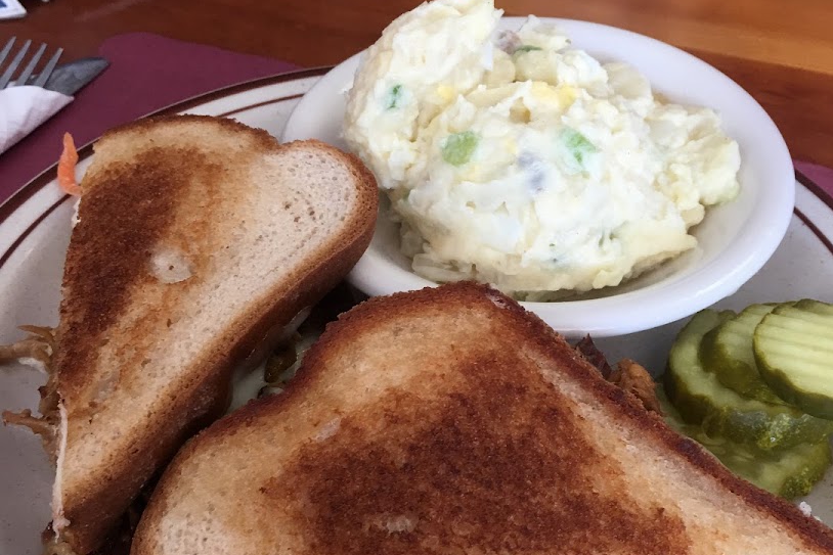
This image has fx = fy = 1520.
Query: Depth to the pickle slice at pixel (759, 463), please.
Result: 33.5 centimetres.
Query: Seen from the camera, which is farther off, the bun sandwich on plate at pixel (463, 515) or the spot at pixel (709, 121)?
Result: The spot at pixel (709, 121).
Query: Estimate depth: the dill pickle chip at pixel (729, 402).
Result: 33.9 centimetres.
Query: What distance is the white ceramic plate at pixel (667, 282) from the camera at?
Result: 35.5 centimetres.
